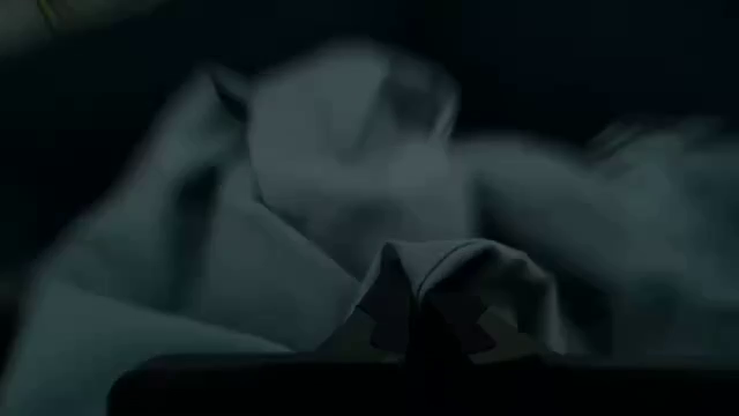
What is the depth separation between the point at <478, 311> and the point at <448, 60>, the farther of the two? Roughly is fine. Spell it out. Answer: Seventeen centimetres
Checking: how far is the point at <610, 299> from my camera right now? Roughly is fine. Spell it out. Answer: Fifteen centimetres
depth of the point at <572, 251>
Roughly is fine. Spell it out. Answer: Sixteen centimetres
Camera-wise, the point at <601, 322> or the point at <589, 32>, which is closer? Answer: The point at <601, 322>
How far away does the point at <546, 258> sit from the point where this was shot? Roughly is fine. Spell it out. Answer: Sixteen centimetres
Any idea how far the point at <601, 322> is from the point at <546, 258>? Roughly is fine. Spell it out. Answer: Three centimetres
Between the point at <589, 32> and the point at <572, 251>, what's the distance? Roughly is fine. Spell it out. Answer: Twelve centimetres
